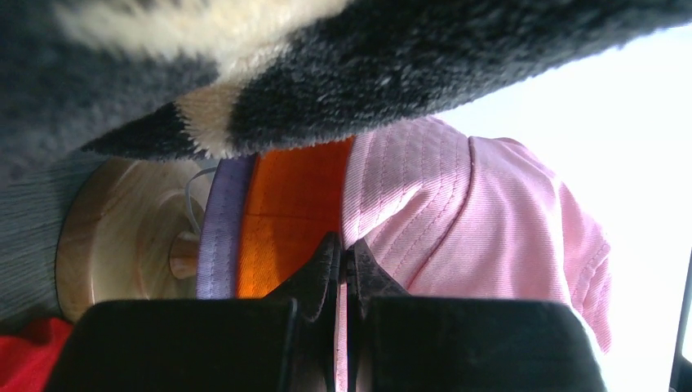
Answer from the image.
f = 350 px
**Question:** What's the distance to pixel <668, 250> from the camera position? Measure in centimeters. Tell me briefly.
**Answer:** The depth is 83.4 cm.

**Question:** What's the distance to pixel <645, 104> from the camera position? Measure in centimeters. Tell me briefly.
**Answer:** The depth is 77.4 cm.

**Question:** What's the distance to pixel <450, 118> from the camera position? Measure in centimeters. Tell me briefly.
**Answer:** The depth is 83.4 cm.

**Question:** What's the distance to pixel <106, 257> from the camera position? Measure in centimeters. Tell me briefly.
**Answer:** The depth is 19.8 cm.

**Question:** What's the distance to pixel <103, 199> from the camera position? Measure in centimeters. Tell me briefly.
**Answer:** The depth is 20.0 cm.

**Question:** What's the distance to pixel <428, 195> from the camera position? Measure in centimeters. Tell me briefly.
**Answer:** The depth is 15.7 cm.

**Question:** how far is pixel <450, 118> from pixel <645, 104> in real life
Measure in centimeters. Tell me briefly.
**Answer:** About 42.2 cm, straight-line.

